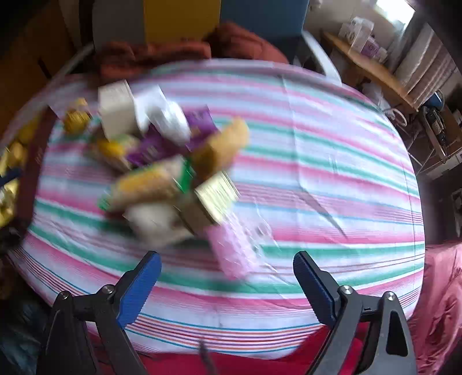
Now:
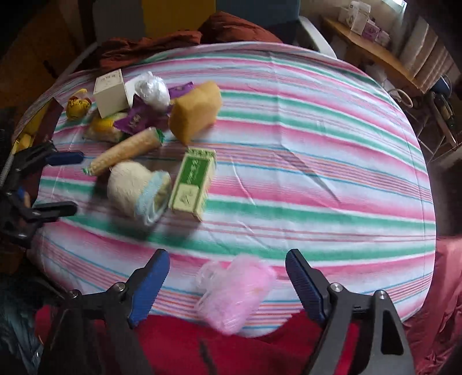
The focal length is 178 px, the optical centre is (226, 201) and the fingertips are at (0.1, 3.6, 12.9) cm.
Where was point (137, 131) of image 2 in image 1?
[150, 163]
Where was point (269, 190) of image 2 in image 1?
[289, 232]
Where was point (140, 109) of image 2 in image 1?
[156, 140]
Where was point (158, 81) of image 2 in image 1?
[175, 109]
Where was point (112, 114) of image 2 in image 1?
[119, 136]
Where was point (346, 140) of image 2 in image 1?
[353, 175]
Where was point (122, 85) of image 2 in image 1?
[132, 107]
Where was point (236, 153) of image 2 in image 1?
[258, 193]
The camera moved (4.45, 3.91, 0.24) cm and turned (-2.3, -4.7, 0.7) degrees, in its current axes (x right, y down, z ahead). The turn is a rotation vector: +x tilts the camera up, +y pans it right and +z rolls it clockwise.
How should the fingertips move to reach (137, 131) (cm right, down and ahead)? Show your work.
In image 1: (150, 163)
Lens distortion: too large to triangulate
Estimated depth ~ 20.7 cm
Right of the camera ~ -12.3 cm
Down from the camera ~ -9.5 cm
From the fingertips = (right, down, depth) - fingertips = (-12.3, -9.5, 20.7) - (0.1, 3.6, 12.9) = (-12.4, -13.1, 7.8) cm
Between the fingers? no
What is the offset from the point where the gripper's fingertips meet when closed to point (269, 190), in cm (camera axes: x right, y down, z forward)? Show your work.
In image 1: (289, 232)
Lens distortion: too large to triangulate
Estimated depth ~ 19.0 cm
Right of the camera = (x - centre x) * depth / focal length = (269 - 226) * 19.0 / 178 = 4.6 cm
Down from the camera = (y - centre y) * depth / focal length = (190 - 201) * 19.0 / 178 = -1.2 cm
From the fingertips = (right, down, depth) - fingertips = (4.6, -1.2, 19.0) - (0.1, 3.6, 12.9) = (4.5, -4.8, 6.1) cm
Between the fingers? no
